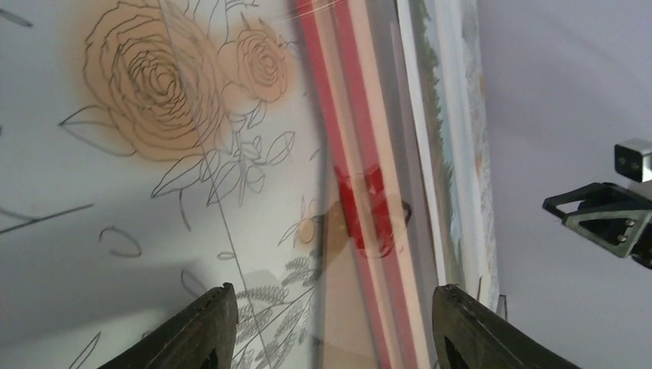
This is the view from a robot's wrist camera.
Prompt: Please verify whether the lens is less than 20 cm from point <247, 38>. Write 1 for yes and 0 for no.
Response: 1

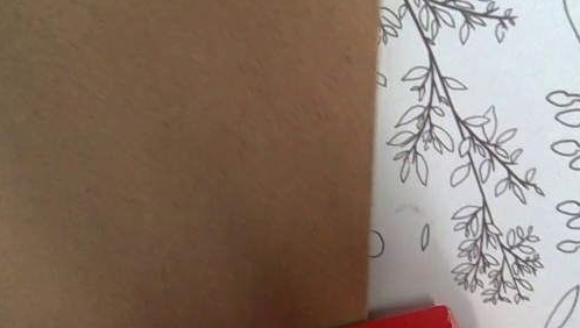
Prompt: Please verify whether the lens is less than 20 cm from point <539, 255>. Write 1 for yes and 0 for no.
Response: 1

